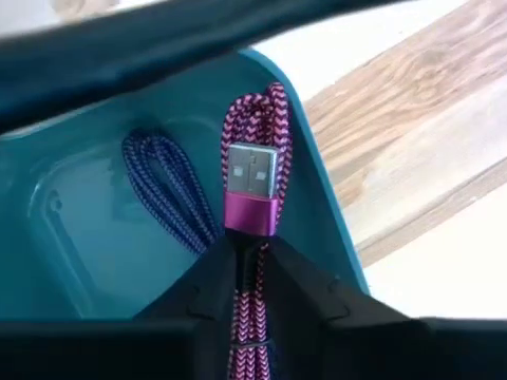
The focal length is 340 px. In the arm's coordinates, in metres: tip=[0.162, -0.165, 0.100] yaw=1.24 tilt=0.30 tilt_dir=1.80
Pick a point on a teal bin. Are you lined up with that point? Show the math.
Teal bin: pixel (79, 263)
Where the gripper would land: (201, 203)
Offset right in the picture ≈ -0.065 m
Offset up in the picture ≈ -0.034 m
Picture right, in the arm's axes = (cos(yaw), sin(yaw)) = (cos(1.24), sin(1.24)) = (0.325, 0.946)
Picture up, in the arm's axes = (-sin(yaw), cos(yaw)) = (-0.946, 0.325)
Move = offset right × picture right + offset up × picture up = -0.065 × (0.325, 0.946) + (-0.034) × (-0.946, 0.325) = (0.011, -0.073) m
Goal = tip + move = (0.162, -0.165) + (0.011, -0.073) = (0.173, -0.238) m
Distance to move = √(0.011² + (-0.073)²) = 0.074 m
Lined up (within 0.02 m)? 0.074 ≥ 0.02, so no
